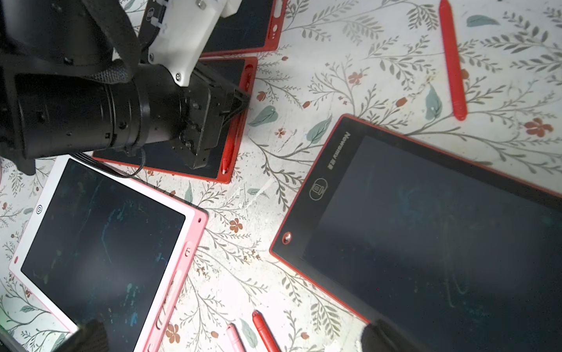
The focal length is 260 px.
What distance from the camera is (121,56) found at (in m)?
0.128

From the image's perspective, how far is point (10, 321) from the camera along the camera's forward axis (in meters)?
0.304

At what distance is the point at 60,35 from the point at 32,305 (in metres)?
0.381

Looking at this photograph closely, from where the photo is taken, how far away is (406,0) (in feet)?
0.939

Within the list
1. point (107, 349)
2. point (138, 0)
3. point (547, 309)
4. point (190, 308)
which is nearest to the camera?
point (107, 349)

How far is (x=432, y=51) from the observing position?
267 millimetres

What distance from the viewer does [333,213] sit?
0.807 ft

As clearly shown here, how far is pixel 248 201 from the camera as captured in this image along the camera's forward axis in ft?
0.888

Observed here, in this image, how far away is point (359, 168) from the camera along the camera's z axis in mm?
251

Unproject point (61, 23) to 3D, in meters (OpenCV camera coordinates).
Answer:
(-0.094, -0.061, 0.102)

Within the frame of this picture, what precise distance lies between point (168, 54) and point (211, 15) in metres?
0.042

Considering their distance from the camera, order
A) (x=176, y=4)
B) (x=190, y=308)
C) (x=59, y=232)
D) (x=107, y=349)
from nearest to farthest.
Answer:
(x=107, y=349) → (x=176, y=4) → (x=190, y=308) → (x=59, y=232)

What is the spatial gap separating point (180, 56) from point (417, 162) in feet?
0.674

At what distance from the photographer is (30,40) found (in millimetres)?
99

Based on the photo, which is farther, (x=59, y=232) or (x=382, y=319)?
(x=59, y=232)

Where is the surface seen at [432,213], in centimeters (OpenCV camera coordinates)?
(11.7, 2.8, 23.0)

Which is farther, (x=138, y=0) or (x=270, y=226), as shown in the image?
(x=138, y=0)

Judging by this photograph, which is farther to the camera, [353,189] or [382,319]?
[353,189]

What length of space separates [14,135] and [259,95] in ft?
0.733

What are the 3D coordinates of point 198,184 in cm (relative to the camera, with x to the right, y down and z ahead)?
(-9.6, 0.9, 29.0)

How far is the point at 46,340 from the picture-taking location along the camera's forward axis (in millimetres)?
284

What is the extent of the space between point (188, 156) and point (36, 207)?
0.320 metres

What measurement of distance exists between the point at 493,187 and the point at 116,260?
1.199 ft
